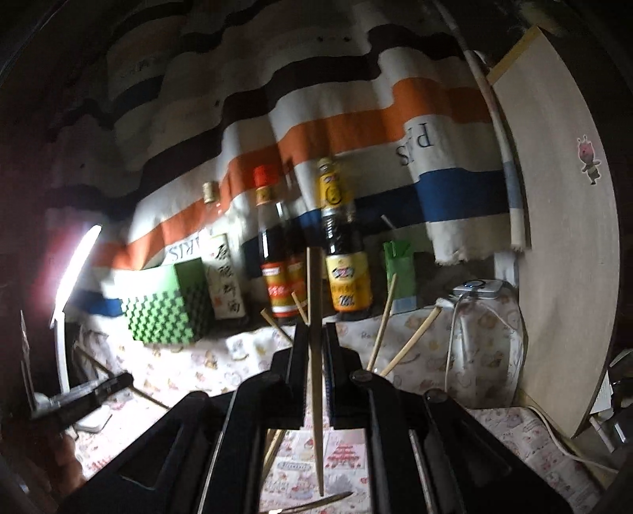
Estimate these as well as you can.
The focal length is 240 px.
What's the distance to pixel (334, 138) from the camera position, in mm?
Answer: I'd say 343 mm.
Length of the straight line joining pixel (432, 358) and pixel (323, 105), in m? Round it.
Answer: Just about 0.43 m.
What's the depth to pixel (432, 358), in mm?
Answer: Depth: 322 mm.
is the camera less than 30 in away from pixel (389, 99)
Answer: Yes
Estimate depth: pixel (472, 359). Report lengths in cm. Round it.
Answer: Somewhere near 30 cm.
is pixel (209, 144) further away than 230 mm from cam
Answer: Yes
